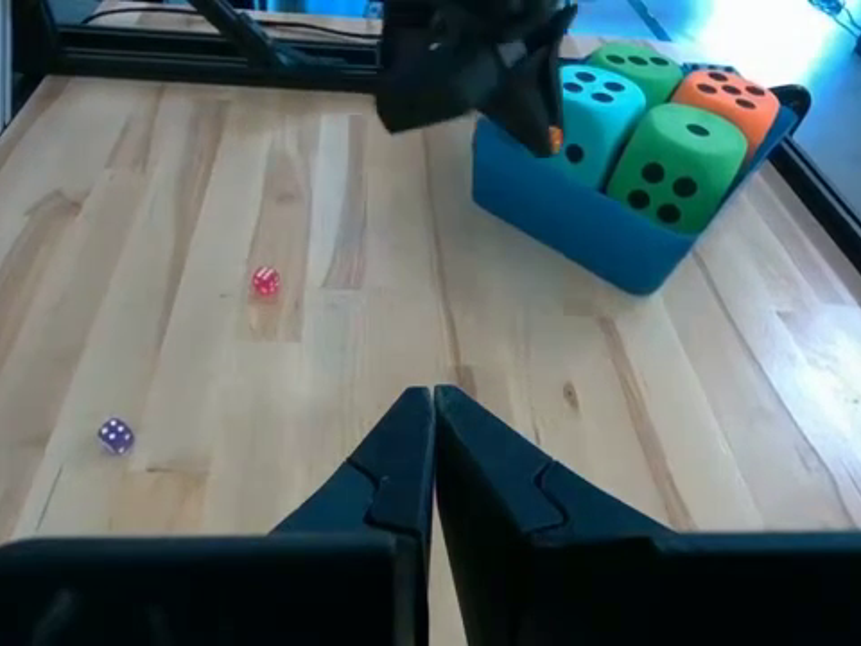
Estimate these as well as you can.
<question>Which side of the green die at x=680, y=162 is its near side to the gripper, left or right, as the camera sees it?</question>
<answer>left</answer>
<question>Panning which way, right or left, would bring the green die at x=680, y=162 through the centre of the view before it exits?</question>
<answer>right</answer>
